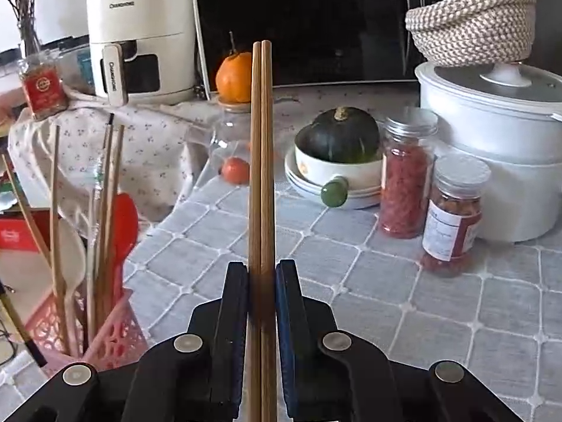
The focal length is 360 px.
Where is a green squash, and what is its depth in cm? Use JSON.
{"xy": [338, 154], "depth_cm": 45.8}
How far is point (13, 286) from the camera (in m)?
0.82
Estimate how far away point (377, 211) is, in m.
0.46
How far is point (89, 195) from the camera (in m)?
0.71
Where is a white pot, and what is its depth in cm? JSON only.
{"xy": [503, 166], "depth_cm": 31.4}
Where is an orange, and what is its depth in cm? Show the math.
Position in the image: (235, 77)
Edges: (233, 53), (233, 102)
Apparent span = 102 - 53 = 49 px
True span ≈ 6.9 cm
Depth = focal length × true span / apparent span = 360 × 6.9 / 49 = 50.7 cm
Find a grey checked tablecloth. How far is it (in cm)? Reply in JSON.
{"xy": [497, 325], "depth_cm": 27.4}
